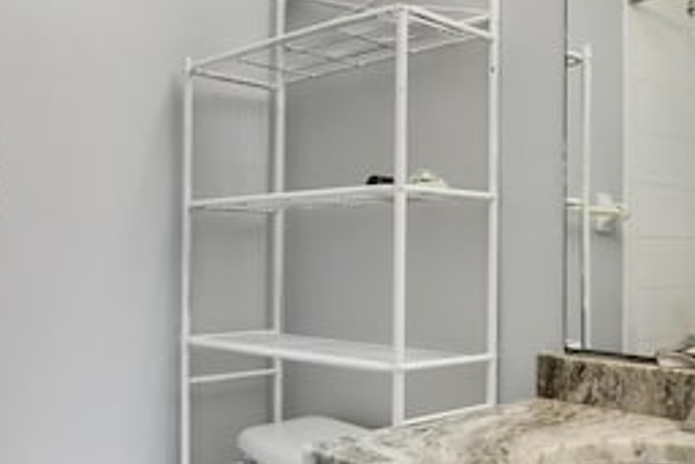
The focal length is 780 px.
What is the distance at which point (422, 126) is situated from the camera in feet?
5.01

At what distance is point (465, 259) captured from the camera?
144cm

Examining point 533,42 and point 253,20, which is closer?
point 533,42

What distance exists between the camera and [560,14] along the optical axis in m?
1.34

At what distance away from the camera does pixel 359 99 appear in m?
1.67

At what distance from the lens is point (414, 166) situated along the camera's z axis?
5.05 feet

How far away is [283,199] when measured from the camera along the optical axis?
1407 millimetres

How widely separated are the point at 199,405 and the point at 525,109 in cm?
93

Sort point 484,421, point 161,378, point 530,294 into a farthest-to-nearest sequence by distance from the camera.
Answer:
point 161,378, point 530,294, point 484,421

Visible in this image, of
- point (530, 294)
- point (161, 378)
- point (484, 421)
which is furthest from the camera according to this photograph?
point (161, 378)

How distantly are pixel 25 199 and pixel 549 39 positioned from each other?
3.32ft

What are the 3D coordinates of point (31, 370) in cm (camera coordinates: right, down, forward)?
(-61, 27, 148)

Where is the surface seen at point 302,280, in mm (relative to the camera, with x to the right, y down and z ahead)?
(-105, 115, 1790)

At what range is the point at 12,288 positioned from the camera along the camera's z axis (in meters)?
1.46

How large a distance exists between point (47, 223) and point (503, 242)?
2.86 feet

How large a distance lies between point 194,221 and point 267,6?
1.78 ft

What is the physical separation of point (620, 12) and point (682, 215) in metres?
0.35

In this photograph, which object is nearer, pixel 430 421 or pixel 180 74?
pixel 430 421

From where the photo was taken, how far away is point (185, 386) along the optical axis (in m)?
1.61

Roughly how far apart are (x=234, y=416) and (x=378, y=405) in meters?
0.37

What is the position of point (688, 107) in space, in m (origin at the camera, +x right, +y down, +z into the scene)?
(0.52, -0.19, 1.19)

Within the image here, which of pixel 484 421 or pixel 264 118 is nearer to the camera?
pixel 484 421

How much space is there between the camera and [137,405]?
1.61 meters
